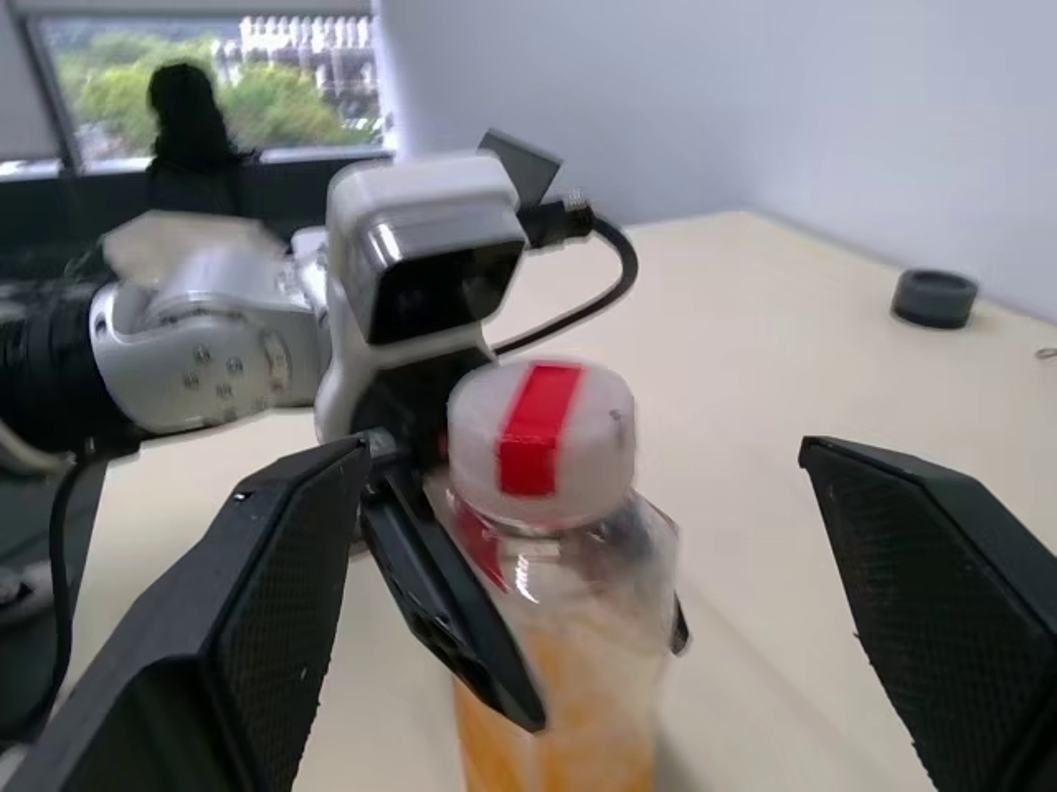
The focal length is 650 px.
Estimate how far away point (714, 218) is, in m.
0.84
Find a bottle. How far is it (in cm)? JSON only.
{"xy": [567, 545], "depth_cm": 13.4}
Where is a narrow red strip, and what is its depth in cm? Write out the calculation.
Pixel: (526, 449)
Edges: (507, 422), (560, 434)
Span in the image = sqrt((560 - 507)^2 + (434 - 422)^2) = 54 px
Real span ≈ 1.1 cm
Depth = focal length * real span / span in the image = 650 * 1.1 / 54 = 13.2 cm
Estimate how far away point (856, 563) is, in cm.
8.9
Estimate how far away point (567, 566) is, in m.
0.13
